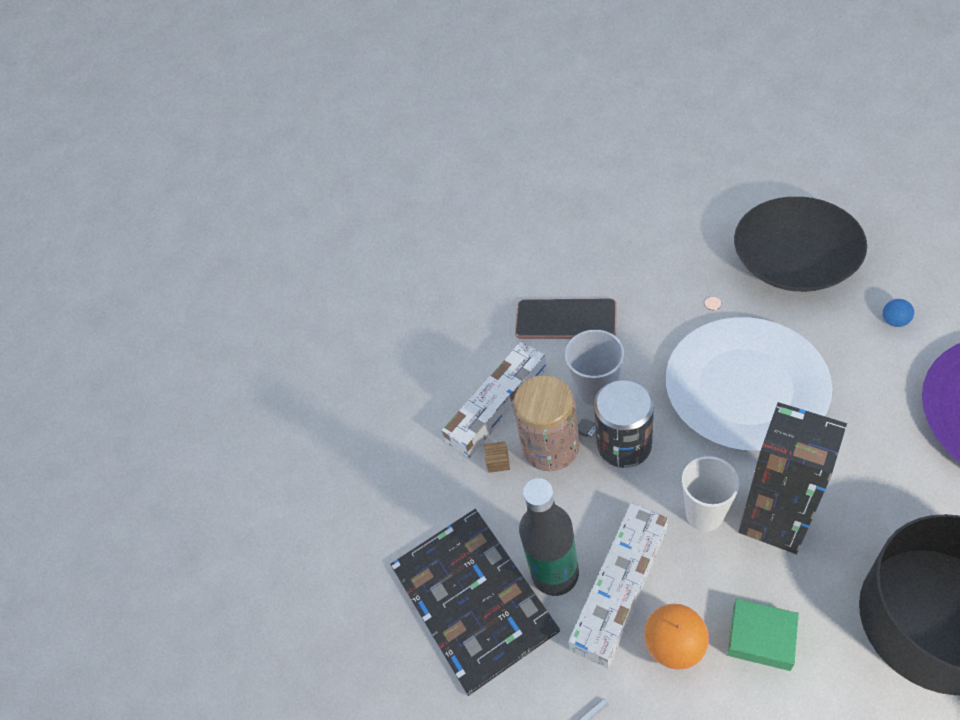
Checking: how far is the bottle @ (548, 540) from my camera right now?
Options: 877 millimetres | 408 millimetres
877 millimetres
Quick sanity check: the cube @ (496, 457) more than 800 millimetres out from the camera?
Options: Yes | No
Yes
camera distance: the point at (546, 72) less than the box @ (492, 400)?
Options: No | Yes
No
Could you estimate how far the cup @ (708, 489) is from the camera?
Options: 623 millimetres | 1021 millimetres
1021 millimetres
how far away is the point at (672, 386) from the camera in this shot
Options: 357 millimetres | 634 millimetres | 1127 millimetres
1127 millimetres
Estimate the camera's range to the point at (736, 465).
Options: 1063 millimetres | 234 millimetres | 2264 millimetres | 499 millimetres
1063 millimetres
